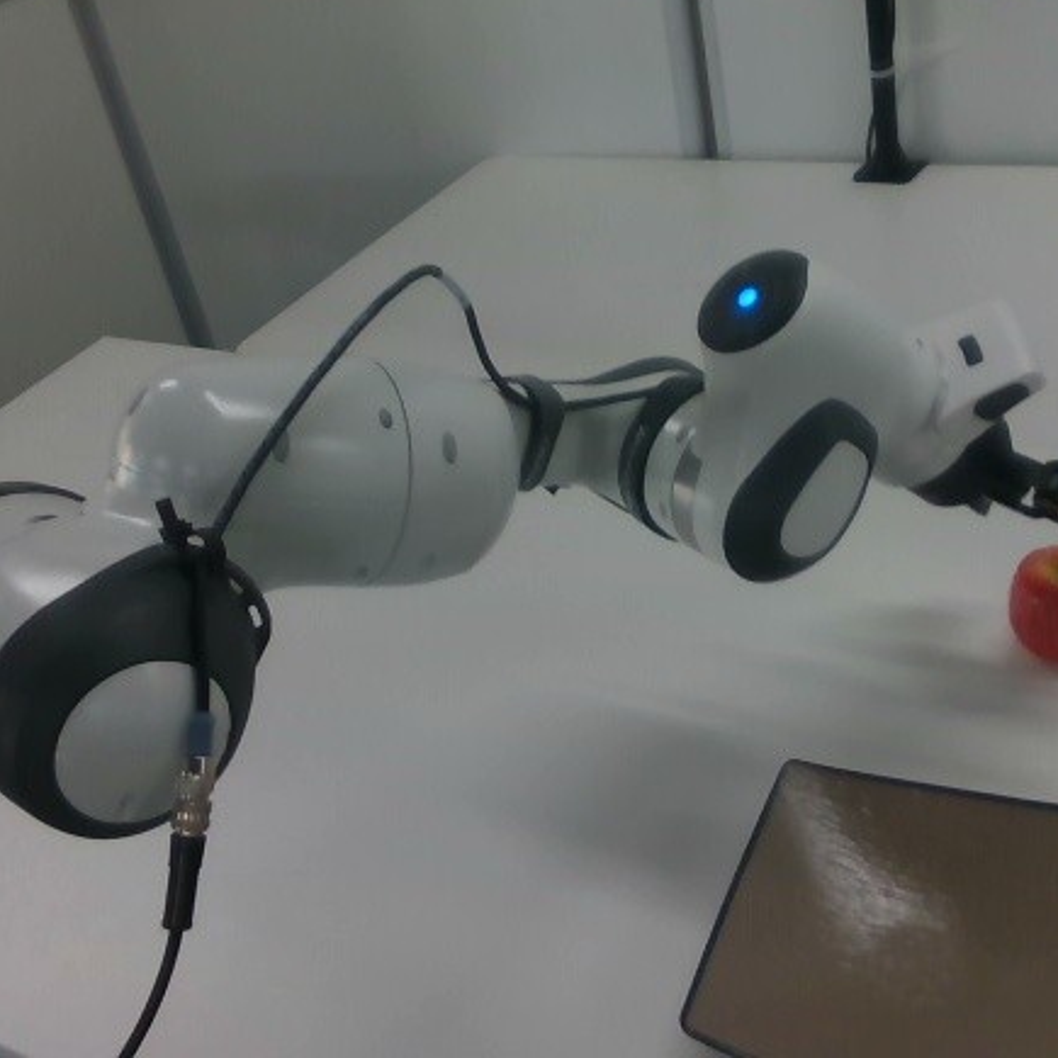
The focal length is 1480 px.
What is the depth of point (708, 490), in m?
0.812
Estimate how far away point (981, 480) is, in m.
0.917
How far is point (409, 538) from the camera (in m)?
0.662
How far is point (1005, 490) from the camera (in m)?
0.945
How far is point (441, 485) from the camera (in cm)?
66.2
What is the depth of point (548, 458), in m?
0.850
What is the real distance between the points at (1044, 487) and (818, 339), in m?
0.224
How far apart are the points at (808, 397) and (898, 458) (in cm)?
10.0
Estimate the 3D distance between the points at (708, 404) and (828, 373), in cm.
6.7
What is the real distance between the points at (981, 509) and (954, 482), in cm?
15.7
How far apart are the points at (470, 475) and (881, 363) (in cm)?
26.8
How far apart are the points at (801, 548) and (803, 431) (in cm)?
6.7
